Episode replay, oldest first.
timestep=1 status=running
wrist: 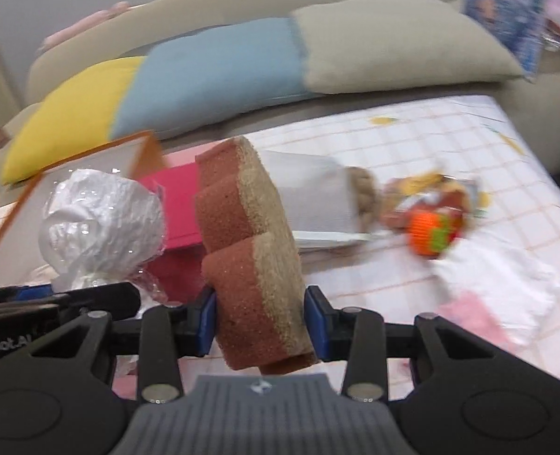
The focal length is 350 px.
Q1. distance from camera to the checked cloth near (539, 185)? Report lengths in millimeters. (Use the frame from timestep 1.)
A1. The checked cloth near (539, 185) has a depth from the camera of 361 mm.

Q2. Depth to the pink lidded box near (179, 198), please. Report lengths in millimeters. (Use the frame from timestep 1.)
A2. The distance between the lens and the pink lidded box near (179, 198) is 299 mm.

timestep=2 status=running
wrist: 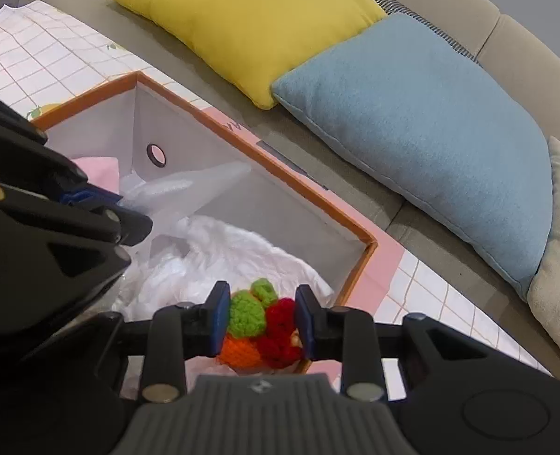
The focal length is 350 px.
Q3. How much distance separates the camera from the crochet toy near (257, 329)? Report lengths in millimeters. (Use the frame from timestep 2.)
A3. Along the camera's viewing axis, the crochet toy near (257, 329) is 152 mm out.

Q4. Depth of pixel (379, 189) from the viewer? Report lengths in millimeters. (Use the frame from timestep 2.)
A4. Pixel (379, 189) lies at roughly 440 mm from the camera.

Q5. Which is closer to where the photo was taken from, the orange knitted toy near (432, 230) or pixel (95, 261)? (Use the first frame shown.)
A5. Comparing how far the orange knitted toy near (432, 230) and pixel (95, 261) are from the camera, the nearer is pixel (95, 261).

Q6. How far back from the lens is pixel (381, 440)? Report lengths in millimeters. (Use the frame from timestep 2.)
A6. Measured from the camera, pixel (381, 440) is 44 mm away.

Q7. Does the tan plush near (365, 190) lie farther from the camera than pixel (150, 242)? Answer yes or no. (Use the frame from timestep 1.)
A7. yes

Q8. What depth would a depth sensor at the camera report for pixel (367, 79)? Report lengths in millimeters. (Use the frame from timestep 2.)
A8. The distance between the camera and pixel (367, 79) comes out to 389 mm.

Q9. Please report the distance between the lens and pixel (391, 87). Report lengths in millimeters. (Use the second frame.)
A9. Seen from the camera, pixel (391, 87) lies at a depth of 391 mm.

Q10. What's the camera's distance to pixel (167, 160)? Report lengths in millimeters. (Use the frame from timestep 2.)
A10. Looking through the camera, pixel (167, 160) is about 271 mm away.

